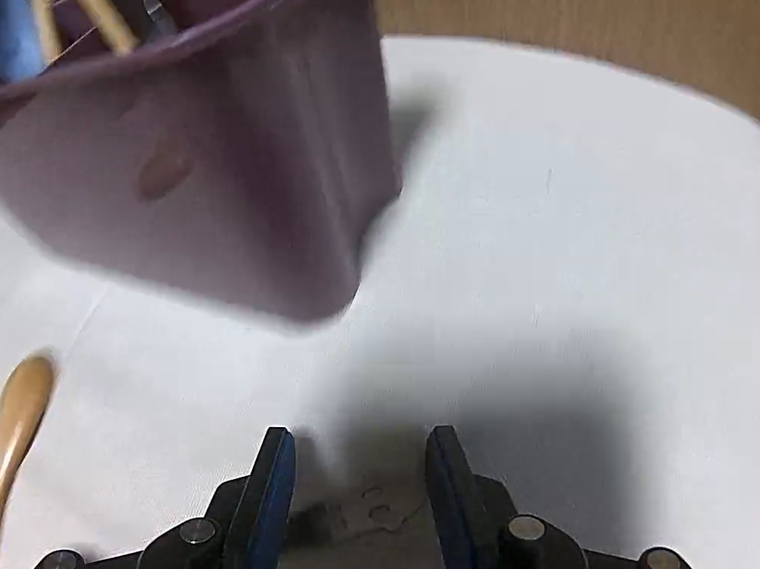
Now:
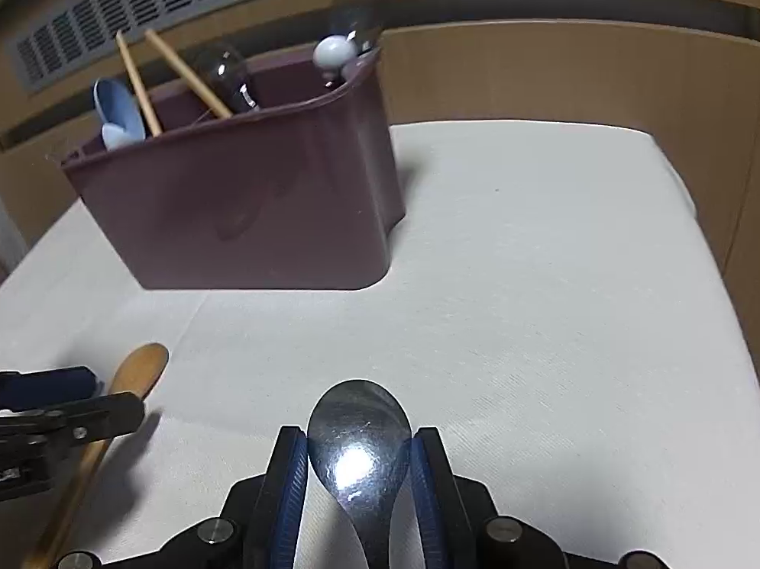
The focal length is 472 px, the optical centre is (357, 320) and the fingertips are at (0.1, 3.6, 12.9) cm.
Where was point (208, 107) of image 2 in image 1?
[97, 29]
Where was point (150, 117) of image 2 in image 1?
[48, 38]
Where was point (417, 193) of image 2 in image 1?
[424, 155]
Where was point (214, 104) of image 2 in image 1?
[106, 24]
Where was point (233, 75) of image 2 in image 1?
out of view
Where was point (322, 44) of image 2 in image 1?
out of view
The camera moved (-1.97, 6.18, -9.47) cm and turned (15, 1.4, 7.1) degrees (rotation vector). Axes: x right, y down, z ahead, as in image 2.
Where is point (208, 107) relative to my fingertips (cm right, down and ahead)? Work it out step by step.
Same point in image 1: (97, 29)
Lens distortion: too large to triangulate
Depth ≈ 25.2 cm
Right of the camera ≈ -9.0 cm
Down from the camera ≈ -12.8 cm
Offset = (right, down, depth) − fingertips = (-9.0, -12.8, 25.2) − (0.1, 3.6, 12.9) = (-9.1, -16.4, 12.3) cm
Between the fingers? no
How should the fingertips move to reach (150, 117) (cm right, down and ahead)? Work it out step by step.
Same point in image 1: (48, 38)
Lens distortion: too large to triangulate
Depth ≈ 25.8 cm
Right of the camera ≈ -13.1 cm
Down from the camera ≈ -12.9 cm
Offset = (right, down, depth) − fingertips = (-13.1, -12.9, 25.8) − (0.1, 3.6, 12.9) = (-13.2, -16.5, 12.9) cm
Between the fingers? no
